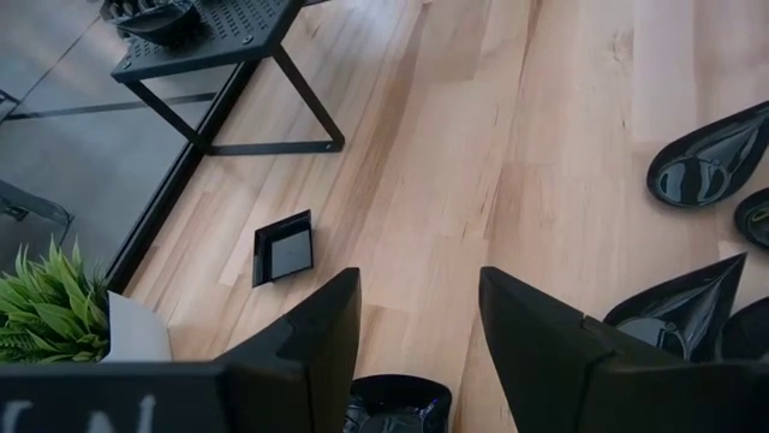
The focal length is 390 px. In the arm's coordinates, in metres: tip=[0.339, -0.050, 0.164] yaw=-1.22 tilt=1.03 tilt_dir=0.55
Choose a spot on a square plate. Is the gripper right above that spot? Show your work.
Square plate: at (285, 248)
Where the gripper would land: (496, 410)
Error right in the image ≈ -0.169 m
Error up in the image ≈ 0.150 m
Image right, in the arm's axes = (cos(yaw), sin(yaw)) = (cos(-1.22), sin(-1.22)) = (0.344, -0.939)
Image up, in the arm's axes = (-sin(yaw), cos(yaw)) = (0.939, 0.344)
Move = error right × image right + error up × image up = -0.169 × (0.344, -0.939) + 0.150 × (0.939, 0.344) = (0.083, 0.210) m
Goal = tip + move = (0.339, -0.050) + (0.083, 0.210) = (0.422, 0.160) m
Length of the move = √(0.083² + 0.210²) = 0.226 m
Lined up (within 0.02 m)? 0.226 ≥ 0.02, so no
